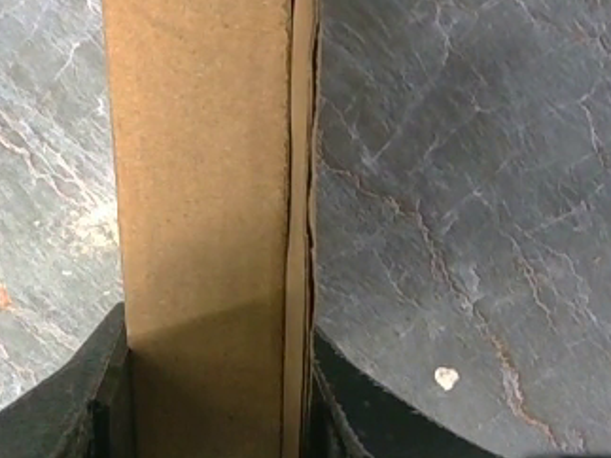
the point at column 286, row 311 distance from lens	4.2 inches
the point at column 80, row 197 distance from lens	7.7 inches
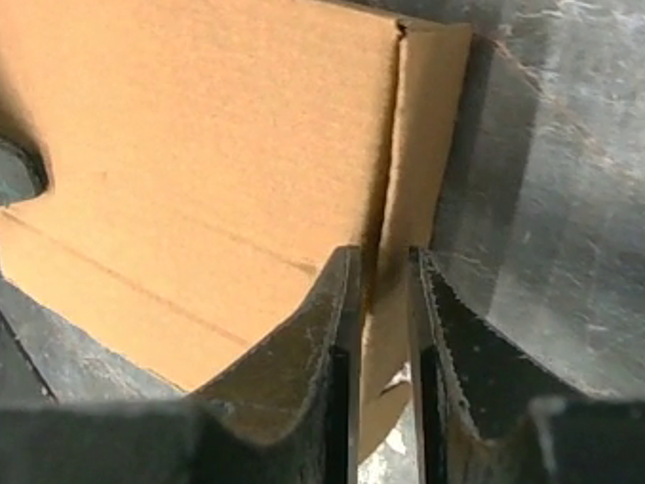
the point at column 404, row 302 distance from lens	6.3 inches
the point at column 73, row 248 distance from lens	8.1 inches
